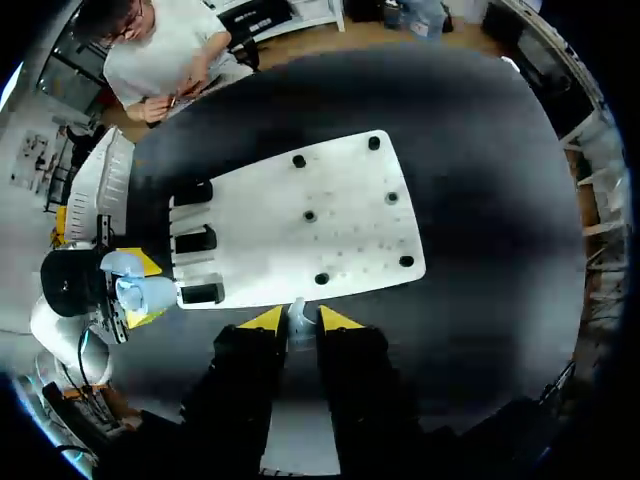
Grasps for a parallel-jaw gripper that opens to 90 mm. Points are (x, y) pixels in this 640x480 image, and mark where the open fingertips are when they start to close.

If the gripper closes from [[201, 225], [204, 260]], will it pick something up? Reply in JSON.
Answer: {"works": true}

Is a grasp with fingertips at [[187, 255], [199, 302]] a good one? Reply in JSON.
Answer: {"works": false, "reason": "finger_hits_object"}

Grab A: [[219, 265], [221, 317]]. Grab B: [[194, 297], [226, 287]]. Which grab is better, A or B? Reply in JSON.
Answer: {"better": "A", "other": "finger_hits_object"}

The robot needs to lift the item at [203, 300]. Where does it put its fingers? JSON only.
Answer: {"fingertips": [[205, 275], [211, 310]]}

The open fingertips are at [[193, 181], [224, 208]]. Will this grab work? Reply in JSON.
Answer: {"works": false, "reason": "slips"}

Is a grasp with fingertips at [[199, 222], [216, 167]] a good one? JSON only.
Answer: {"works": true}

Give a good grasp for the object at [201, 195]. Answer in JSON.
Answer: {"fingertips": [[198, 181], [198, 213]]}

